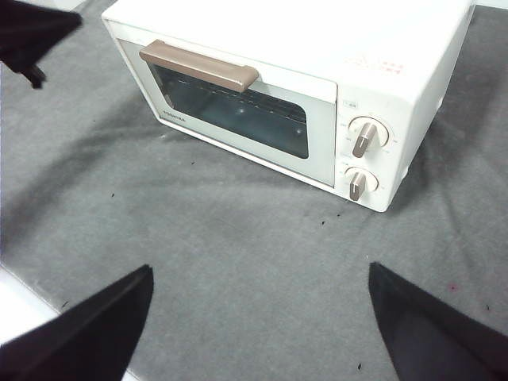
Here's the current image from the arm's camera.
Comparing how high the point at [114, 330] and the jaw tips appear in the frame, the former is lower.
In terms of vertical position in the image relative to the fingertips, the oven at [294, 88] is further up.
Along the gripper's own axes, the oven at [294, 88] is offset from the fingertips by 31 millimeters right, 39 millimeters up and 244 millimeters forward.
